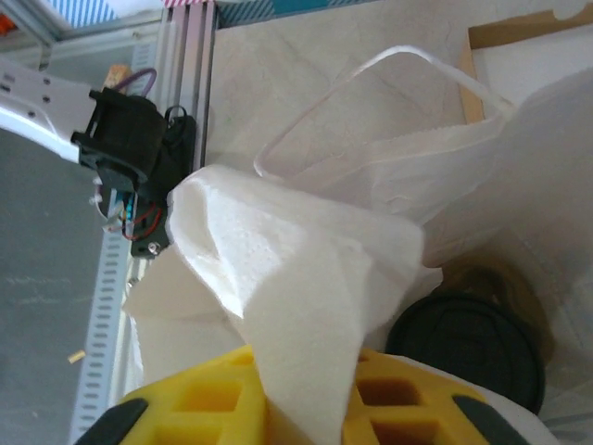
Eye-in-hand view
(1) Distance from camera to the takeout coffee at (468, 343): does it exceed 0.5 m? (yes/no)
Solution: no
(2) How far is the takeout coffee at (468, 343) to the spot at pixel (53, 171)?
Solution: approx. 0.573 m
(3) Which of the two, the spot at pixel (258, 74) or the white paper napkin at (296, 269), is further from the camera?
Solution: the spot at pixel (258, 74)
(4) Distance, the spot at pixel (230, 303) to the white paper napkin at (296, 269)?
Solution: approx. 0.019 m
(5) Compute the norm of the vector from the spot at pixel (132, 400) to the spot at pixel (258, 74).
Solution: approx. 0.509 m
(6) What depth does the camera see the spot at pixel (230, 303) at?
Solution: approx. 0.078 m
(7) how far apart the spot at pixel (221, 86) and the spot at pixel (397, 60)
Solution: approx. 0.242 m
